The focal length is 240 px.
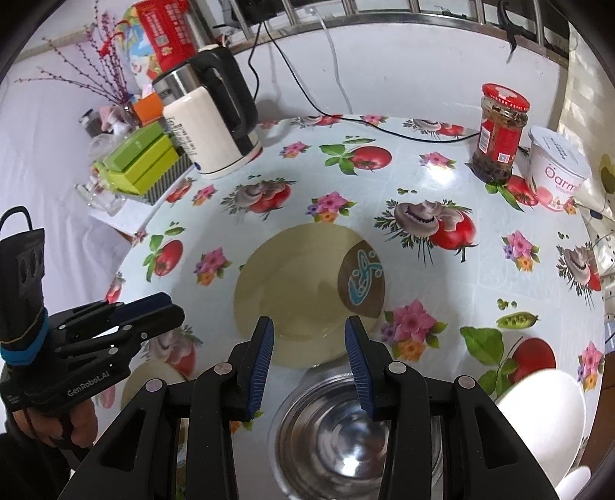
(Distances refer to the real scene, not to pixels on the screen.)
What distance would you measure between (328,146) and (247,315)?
1.009ft

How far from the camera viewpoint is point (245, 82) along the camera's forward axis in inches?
10.61

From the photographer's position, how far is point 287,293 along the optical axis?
236 mm

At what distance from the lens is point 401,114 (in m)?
0.450

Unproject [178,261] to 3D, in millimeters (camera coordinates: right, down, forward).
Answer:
(-192, 0, 318)

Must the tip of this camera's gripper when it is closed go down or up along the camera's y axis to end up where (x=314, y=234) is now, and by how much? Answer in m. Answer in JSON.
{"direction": "up", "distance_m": 0.065}

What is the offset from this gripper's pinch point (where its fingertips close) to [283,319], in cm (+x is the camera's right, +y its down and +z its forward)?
(-2.4, 1.9, 9.3)

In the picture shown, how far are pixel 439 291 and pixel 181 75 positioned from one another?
0.469 metres

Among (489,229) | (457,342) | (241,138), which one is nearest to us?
(457,342)

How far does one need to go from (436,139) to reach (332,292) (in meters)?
0.326

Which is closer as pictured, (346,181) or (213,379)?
(213,379)

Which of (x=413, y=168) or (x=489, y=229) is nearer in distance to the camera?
(x=489, y=229)

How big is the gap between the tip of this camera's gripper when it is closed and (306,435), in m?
0.108

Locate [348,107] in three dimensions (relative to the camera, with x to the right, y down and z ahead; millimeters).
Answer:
(105, -389, 502)

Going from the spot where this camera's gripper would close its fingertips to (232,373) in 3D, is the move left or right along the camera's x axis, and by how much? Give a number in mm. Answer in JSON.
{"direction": "left", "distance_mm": 28}

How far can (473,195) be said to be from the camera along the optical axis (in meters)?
0.243

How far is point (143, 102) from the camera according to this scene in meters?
0.446

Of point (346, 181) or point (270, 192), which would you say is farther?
point (270, 192)

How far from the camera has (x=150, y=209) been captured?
453 millimetres

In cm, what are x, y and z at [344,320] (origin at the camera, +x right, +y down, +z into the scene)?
(3.3, 5.1, 20.0)

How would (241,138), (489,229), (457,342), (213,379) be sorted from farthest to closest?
(241,138)
(489,229)
(457,342)
(213,379)

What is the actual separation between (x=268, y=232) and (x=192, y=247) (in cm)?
12.5

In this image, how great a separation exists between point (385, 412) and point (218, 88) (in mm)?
433

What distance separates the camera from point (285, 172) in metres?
0.360

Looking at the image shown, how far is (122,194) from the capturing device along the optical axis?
538 millimetres

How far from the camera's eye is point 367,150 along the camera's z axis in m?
0.339

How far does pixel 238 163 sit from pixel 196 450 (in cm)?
44.0
